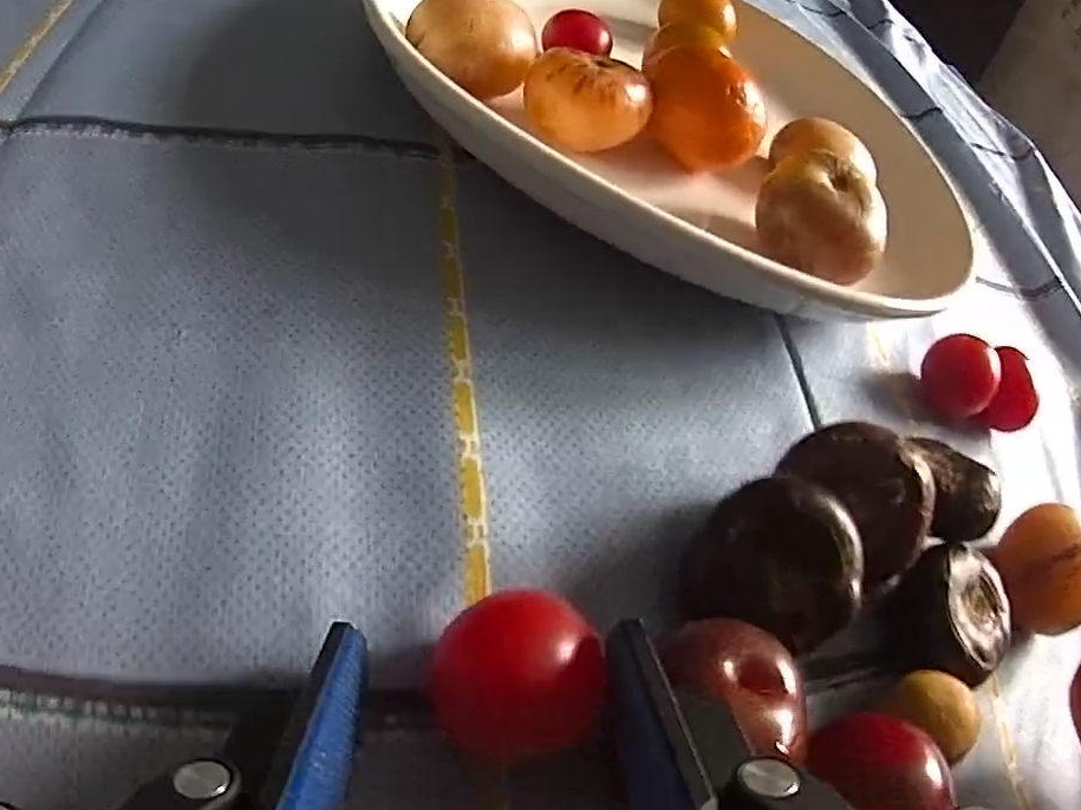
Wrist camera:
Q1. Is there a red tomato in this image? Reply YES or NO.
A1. YES

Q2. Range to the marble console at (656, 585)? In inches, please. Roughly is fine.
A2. No marble console visible

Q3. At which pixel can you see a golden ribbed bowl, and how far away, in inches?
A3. No golden ribbed bowl in view

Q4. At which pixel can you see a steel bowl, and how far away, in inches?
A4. Not found

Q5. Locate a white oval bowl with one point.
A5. (911, 279)

